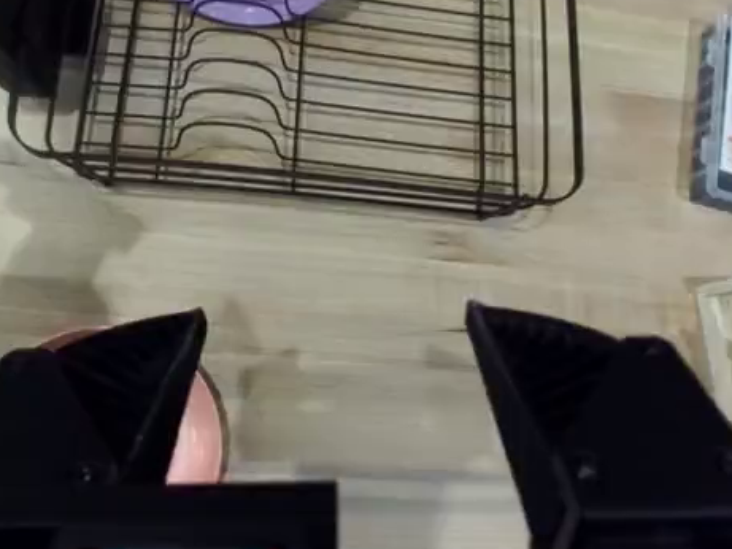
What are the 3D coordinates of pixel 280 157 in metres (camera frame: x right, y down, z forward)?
(-0.073, -0.099, 0.488)

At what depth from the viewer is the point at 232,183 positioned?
1.565ft

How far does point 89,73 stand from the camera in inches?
18.23

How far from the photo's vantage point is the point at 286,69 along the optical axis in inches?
19.97

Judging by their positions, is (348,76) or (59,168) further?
(348,76)

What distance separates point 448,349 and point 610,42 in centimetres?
34.4

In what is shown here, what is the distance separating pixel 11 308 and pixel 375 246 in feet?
0.950

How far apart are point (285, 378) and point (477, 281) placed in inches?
7.07

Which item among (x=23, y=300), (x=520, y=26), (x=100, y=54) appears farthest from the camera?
(x=520, y=26)

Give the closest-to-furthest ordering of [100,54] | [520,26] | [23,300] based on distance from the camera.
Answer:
[23,300], [100,54], [520,26]

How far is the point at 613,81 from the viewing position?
562 millimetres

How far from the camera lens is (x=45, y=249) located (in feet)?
1.448

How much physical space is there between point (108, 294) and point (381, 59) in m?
0.313

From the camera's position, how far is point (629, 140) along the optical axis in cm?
55.1

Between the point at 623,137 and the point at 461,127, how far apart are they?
0.154m

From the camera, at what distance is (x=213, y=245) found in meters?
0.465

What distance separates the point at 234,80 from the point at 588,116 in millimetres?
325

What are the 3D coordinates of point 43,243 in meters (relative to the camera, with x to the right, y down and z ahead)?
(-0.254, -0.024, 0.442)

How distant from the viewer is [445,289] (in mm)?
491

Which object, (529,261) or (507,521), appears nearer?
(507,521)

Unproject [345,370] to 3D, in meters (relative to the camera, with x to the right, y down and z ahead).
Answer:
(-0.017, 0.076, 0.463)

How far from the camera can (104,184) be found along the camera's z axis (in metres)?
0.460

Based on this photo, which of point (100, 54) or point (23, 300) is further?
point (100, 54)
